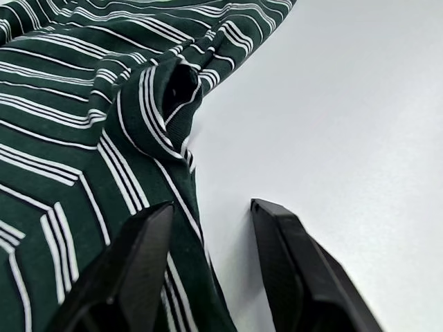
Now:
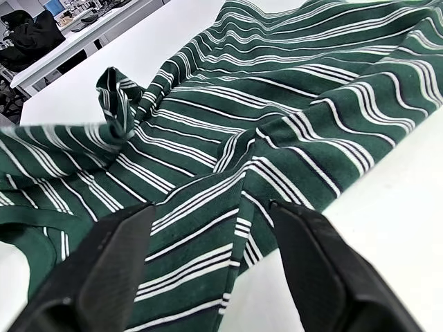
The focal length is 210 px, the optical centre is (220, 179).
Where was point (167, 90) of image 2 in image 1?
[3, 39]
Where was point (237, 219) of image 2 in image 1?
moved
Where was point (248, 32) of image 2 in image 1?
out of view
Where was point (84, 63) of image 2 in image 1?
out of view
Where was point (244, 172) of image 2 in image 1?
moved
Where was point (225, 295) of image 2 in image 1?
moved
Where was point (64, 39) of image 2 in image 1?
out of view
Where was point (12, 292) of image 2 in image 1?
out of view
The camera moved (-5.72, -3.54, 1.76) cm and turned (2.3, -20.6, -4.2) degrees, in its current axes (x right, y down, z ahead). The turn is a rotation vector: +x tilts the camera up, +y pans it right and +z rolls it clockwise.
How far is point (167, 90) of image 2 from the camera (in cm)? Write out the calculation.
Match in image 1: (3, 39)
Lens distortion: too large to triangulate
Depth by eye: about 25.1 cm
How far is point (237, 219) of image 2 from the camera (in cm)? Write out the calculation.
Match in image 1: it moved, so can't triangulate
Depth by eye: about 12.0 cm
